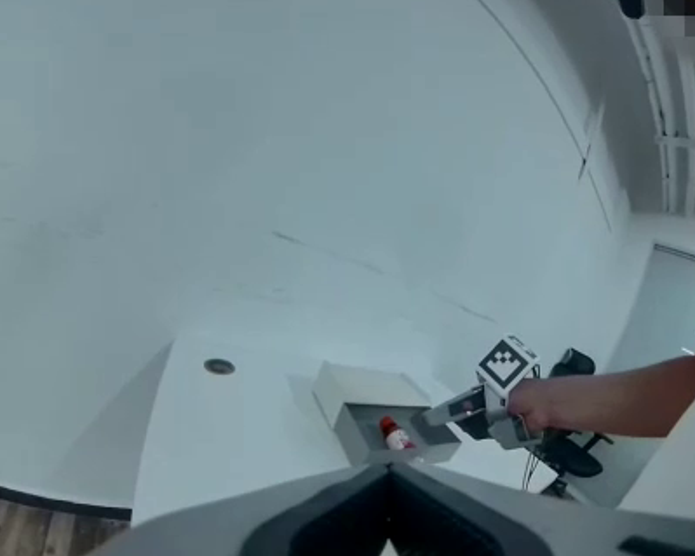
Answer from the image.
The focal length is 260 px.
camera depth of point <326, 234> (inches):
26.6
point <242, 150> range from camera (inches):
22.1
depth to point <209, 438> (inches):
12.1
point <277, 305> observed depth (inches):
25.9
